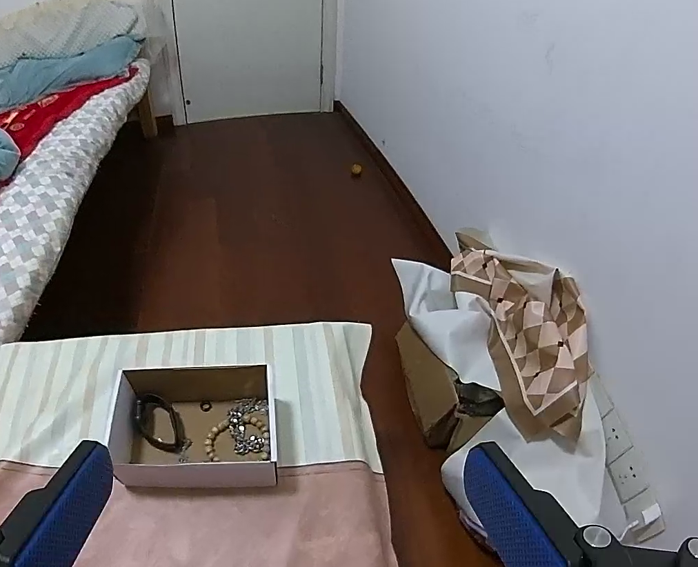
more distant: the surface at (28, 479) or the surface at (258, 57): The surface at (258, 57).
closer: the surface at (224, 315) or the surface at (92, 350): The surface at (92, 350).
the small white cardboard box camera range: 42.9 centimeters.
